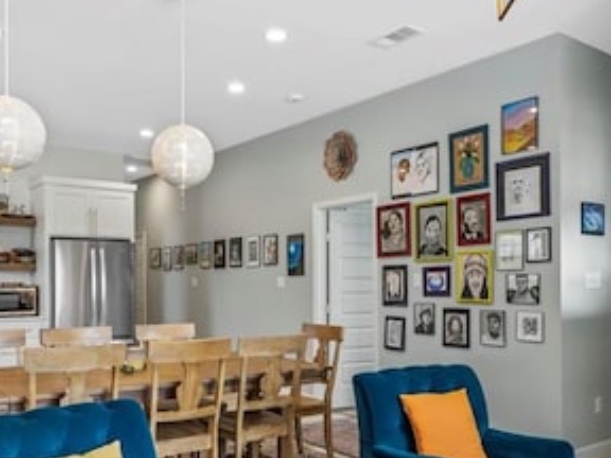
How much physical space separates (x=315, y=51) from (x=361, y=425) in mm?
2945

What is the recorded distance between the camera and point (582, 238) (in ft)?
14.8

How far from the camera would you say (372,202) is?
5.83 m

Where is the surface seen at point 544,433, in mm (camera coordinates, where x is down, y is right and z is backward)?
(1419, 1642, -4327)

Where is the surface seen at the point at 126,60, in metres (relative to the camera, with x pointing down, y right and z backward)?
(-1.25, -1.36, -4.93)

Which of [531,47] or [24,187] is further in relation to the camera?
[24,187]

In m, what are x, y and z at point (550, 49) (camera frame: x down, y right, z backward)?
(-1.21, 1.67, -4.55)

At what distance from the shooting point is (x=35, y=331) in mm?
6385

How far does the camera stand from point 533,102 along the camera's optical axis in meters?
4.61

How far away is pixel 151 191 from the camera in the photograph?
9349 mm

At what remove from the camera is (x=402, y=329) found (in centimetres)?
544

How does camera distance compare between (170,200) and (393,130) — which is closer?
(393,130)

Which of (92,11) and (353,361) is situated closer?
(92,11)

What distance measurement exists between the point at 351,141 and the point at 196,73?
1.61 meters

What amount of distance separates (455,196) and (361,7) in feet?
5.55

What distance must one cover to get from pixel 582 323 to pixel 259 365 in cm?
239

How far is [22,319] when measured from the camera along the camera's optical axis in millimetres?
6632

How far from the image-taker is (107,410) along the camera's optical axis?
6.85 feet

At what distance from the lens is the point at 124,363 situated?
3.05 meters

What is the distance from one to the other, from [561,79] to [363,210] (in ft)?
7.97

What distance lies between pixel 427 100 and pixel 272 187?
2.23 m

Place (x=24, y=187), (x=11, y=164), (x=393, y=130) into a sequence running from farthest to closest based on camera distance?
(x=24, y=187), (x=393, y=130), (x=11, y=164)

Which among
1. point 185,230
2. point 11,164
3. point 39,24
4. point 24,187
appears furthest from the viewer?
point 185,230
